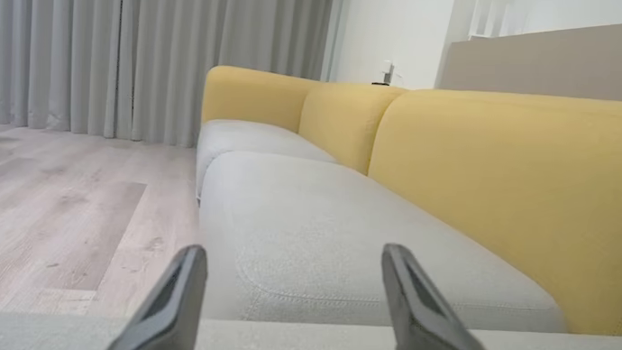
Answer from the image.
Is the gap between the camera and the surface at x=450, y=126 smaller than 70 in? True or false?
true
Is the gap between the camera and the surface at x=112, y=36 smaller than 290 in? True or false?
true
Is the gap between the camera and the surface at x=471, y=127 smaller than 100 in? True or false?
true
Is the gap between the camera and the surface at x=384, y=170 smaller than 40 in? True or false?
false
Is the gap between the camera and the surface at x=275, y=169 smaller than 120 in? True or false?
true
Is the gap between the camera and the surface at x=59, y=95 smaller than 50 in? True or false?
false
